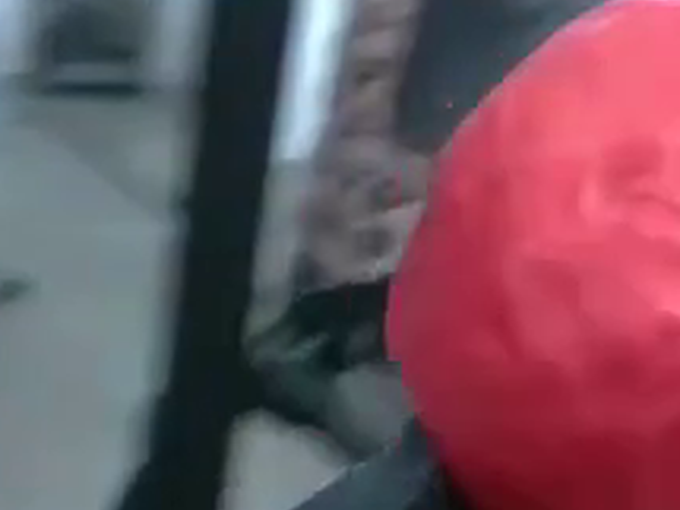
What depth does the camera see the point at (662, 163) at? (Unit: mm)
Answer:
80 millimeters
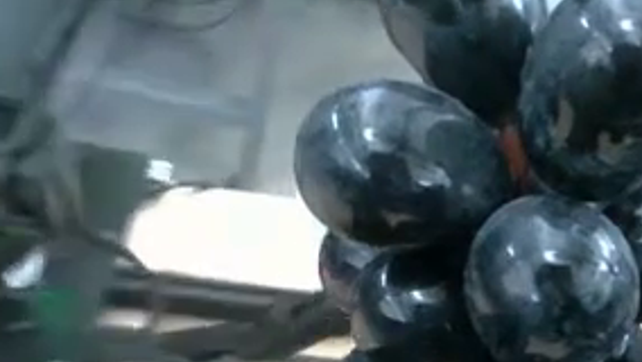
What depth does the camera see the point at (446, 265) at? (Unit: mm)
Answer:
81 millimeters
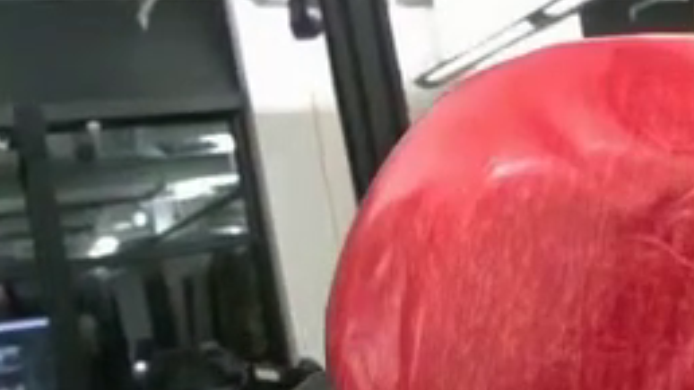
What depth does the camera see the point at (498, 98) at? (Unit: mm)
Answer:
98 millimeters
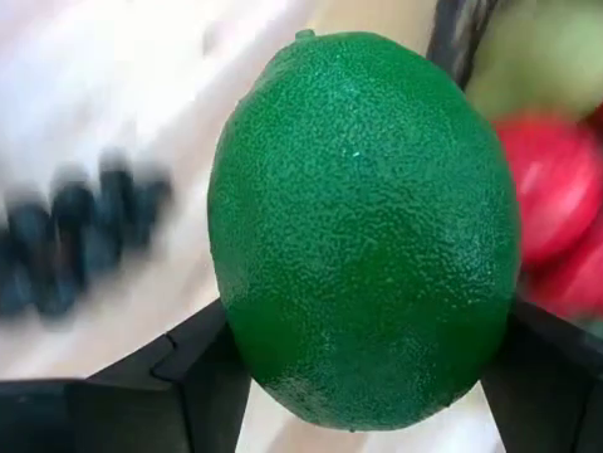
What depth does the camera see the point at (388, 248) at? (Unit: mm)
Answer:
72 millimeters
